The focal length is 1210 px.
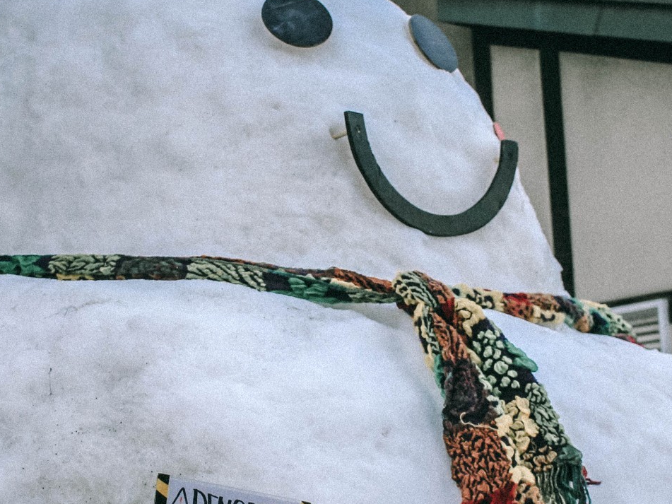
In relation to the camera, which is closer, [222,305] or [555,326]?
[222,305]

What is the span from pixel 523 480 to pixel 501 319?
758 mm

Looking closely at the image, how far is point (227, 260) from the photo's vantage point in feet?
11.1

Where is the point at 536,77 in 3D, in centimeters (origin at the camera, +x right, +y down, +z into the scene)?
(146, -127, 890)

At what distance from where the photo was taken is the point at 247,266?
3366mm

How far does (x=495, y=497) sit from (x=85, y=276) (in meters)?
1.25

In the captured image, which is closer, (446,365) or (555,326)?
(446,365)

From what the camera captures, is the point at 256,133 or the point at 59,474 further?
the point at 256,133

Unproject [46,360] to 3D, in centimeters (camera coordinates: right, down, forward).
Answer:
(-73, 27, 304)

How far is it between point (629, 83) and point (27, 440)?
6.35 meters

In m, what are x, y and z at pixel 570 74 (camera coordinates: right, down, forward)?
(1.68, -1.27, 8.75)

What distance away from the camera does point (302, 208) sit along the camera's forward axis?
361 cm

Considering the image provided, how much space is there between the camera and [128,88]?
3.70 m

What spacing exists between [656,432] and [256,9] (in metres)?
1.80

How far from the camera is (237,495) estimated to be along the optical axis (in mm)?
2662

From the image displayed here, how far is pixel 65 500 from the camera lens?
2894 millimetres

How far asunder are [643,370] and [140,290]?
1.61 meters

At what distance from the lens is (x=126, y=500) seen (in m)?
2.87

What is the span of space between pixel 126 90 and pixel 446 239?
1.10 meters

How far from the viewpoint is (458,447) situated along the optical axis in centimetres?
305

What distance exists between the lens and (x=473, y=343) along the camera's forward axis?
3.29 meters
